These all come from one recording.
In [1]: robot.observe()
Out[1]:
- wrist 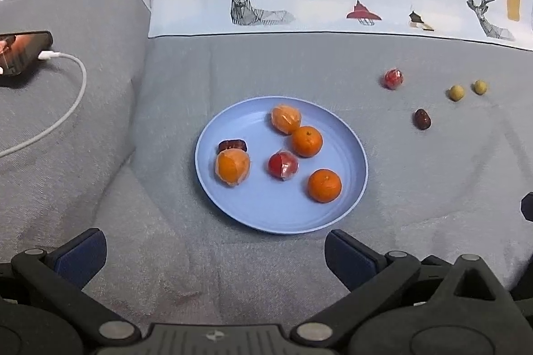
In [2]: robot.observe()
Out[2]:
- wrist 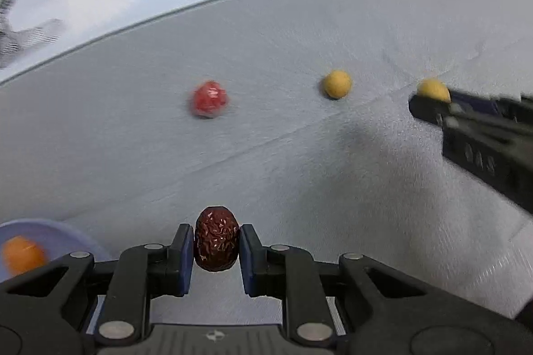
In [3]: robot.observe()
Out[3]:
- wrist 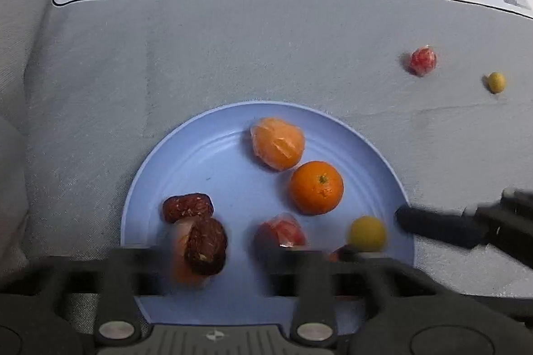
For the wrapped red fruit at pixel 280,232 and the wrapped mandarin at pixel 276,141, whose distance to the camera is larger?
wrapped mandarin
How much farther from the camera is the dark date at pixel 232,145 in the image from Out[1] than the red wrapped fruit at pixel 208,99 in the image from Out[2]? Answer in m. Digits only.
0.105
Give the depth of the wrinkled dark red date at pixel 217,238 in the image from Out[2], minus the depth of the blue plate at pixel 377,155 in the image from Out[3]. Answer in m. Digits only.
-0.098
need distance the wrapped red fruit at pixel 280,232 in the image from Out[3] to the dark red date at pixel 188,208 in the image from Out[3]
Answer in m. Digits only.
0.059
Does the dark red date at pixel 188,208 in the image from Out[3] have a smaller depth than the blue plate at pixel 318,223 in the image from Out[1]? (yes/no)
yes
